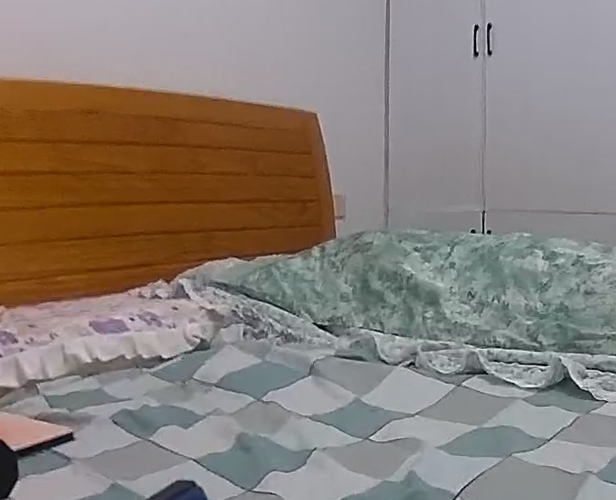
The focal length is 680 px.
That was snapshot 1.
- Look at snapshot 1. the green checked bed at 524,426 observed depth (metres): 0.78
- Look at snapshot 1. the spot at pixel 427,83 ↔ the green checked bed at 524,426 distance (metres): 1.98
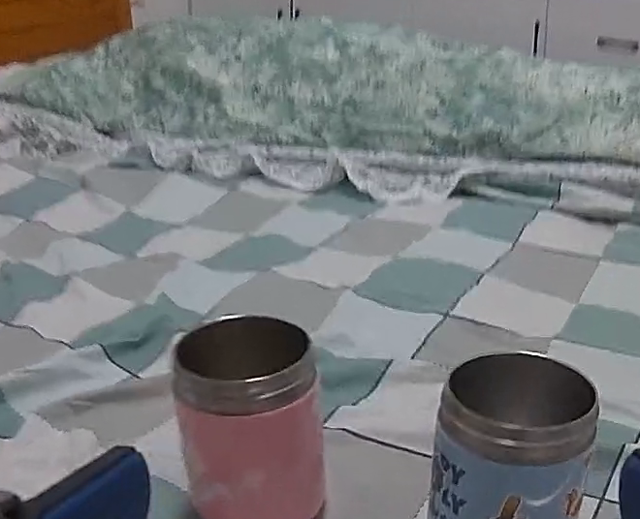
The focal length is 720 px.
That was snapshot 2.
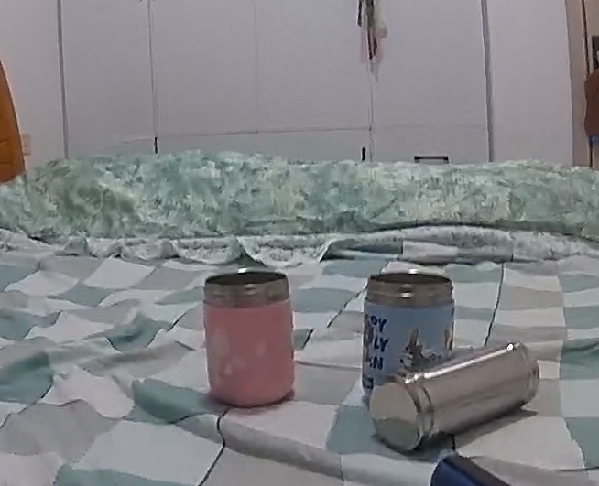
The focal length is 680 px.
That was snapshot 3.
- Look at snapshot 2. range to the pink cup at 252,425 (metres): 0.36
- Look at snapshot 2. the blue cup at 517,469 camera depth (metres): 0.31
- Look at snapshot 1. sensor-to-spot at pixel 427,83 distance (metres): 2.55
